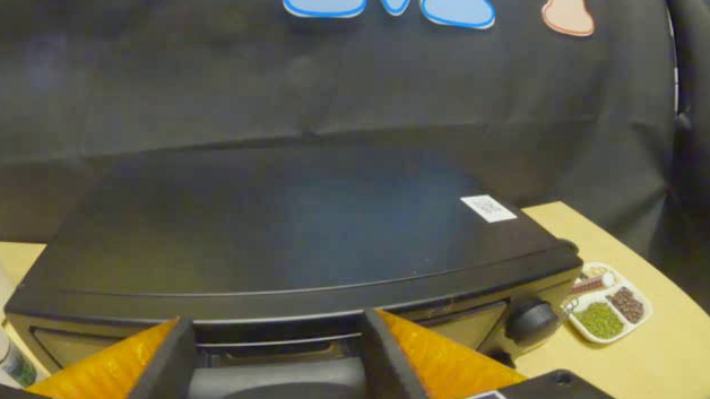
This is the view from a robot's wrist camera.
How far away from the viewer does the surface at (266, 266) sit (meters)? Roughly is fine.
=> Looks like 0.18 meters.
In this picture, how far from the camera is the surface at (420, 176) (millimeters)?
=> Its depth is about 316 millimeters.
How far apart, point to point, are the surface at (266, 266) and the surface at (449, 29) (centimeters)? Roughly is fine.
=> Roughly 49 centimeters.
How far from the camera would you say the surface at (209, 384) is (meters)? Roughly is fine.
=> Maybe 0.12 meters.
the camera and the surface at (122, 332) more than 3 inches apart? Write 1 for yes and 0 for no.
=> 1
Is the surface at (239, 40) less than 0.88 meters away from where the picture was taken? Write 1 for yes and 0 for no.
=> 1
